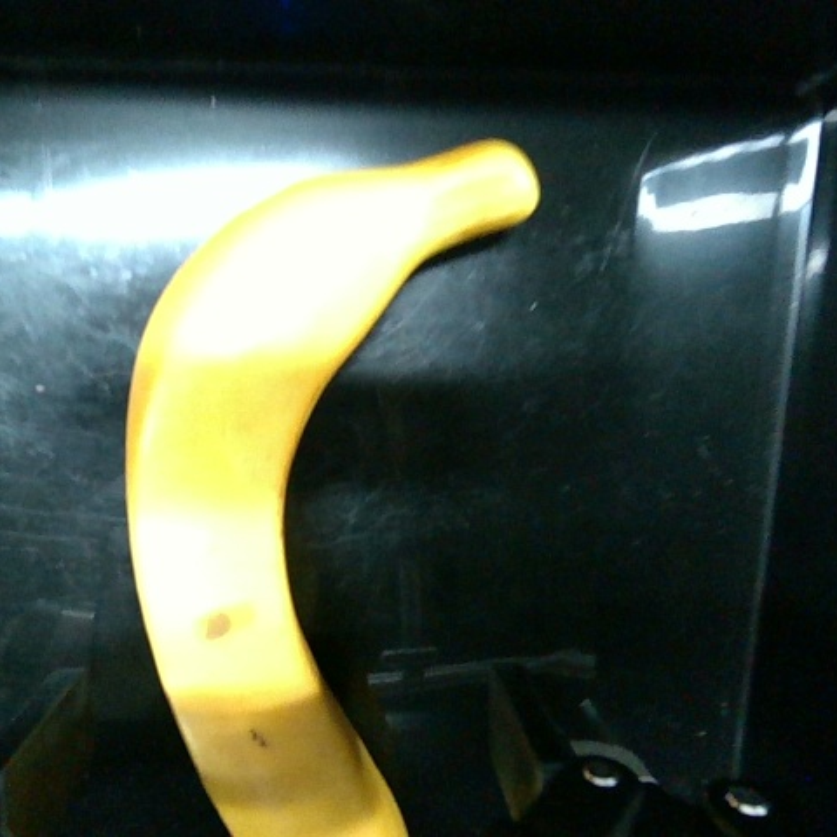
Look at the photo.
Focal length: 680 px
<question>How much should the hand move in the plane at right angles to the fingers to point right at the banana located at [267, 309]? No need to be exact.</question>
<answer>left: 0 inches / up: 3 inches</answer>
